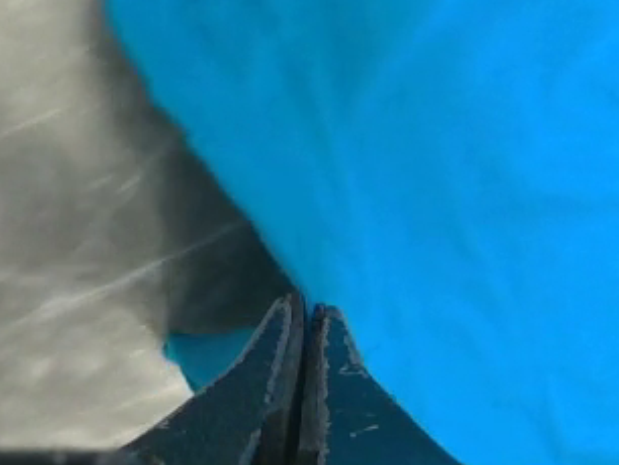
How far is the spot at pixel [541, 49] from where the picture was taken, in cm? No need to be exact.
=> 32 cm.
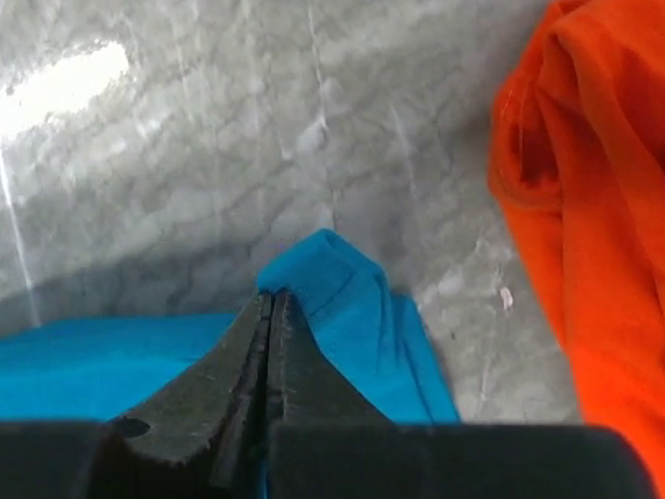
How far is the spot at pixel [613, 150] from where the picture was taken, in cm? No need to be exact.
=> 17 cm.
